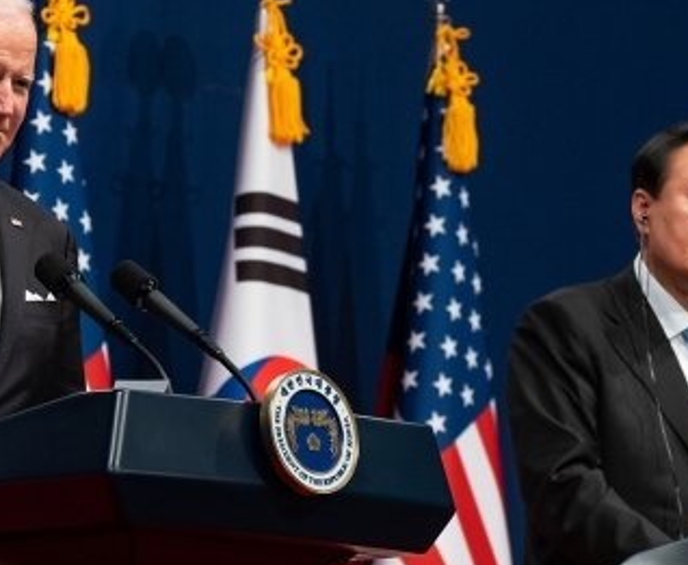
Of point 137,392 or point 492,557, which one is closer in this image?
point 137,392

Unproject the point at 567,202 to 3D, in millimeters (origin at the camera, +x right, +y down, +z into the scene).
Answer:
(485, -173, 13075)

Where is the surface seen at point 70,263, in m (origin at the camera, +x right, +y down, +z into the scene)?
(-0.38, -0.03, 8.28)

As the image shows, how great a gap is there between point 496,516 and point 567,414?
254cm

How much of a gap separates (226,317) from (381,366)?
1.00 meters

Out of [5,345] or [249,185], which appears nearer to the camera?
[5,345]

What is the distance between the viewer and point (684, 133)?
10.2 m

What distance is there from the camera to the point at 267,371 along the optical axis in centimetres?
1130

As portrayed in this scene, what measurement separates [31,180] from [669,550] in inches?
105

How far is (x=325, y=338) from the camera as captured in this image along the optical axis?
1228 cm

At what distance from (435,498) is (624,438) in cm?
186

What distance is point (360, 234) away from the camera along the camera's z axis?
41.0 feet

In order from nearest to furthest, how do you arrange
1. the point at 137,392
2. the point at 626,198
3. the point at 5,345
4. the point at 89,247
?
the point at 137,392 → the point at 5,345 → the point at 89,247 → the point at 626,198

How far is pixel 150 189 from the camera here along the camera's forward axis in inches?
466

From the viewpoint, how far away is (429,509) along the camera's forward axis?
762 centimetres

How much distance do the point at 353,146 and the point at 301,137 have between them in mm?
1098

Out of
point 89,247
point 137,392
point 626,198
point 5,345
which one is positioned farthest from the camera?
point 626,198

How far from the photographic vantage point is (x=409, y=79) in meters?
12.7

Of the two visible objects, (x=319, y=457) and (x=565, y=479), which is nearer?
(x=319, y=457)

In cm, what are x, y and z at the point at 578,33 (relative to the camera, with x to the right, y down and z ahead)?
(51, -54, 1318)

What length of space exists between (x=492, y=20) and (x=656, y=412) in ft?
11.4

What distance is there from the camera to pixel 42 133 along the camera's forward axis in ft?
35.9

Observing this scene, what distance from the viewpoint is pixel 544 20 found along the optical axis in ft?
43.0
